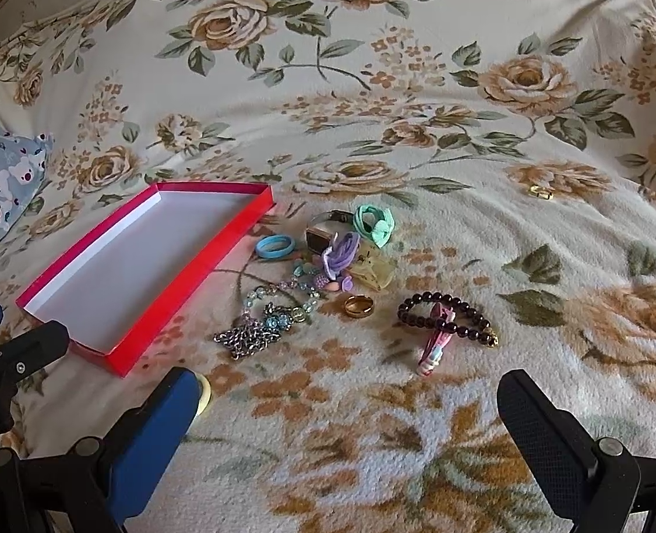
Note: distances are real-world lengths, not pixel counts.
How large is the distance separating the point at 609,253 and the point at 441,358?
0.204 meters

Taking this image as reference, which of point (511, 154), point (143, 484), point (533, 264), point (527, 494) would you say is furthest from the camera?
point (511, 154)

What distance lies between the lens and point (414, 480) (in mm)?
151

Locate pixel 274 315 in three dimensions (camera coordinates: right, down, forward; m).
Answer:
(-0.042, 0.038, 0.278)

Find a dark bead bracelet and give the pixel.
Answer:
[446, 316]

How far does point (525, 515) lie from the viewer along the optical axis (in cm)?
12.3

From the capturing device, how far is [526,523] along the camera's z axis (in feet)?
0.393

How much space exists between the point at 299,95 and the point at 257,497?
24.62 inches

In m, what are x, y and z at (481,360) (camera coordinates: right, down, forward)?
(0.096, 0.059, 0.206)

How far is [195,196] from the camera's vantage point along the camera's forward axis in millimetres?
484

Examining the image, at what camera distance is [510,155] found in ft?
1.470

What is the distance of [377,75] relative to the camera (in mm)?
580

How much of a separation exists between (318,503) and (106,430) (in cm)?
16.5

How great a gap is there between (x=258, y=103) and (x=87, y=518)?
68.0 cm

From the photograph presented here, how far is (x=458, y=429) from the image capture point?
168 millimetres

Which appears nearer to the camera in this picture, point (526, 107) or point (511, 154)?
point (511, 154)

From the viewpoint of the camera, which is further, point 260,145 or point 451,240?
point 260,145

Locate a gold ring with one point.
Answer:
(358, 304)

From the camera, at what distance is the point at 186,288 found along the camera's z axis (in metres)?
0.309
